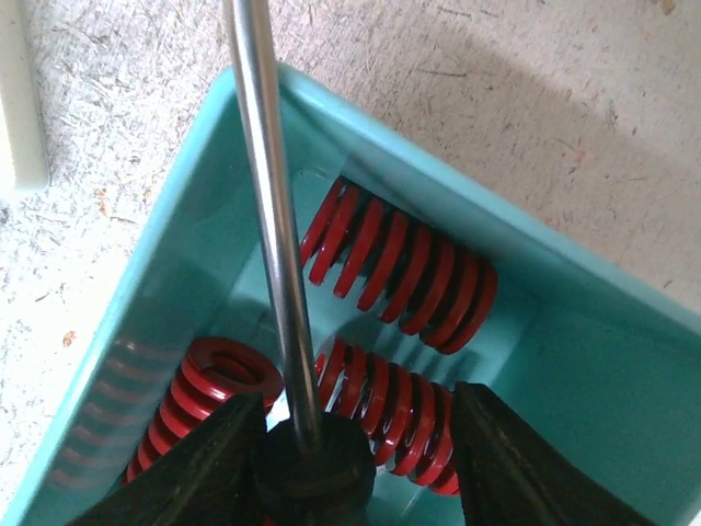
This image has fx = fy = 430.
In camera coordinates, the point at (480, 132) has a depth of 5 in.
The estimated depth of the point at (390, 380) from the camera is 5 in.
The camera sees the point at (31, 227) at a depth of 5 in.
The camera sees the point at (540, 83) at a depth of 5 in.
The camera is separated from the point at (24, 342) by 5 in.
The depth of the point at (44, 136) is 5 in.
